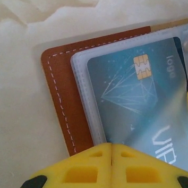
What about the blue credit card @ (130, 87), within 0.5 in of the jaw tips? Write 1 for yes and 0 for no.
0
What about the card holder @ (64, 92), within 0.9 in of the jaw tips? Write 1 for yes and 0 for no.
0
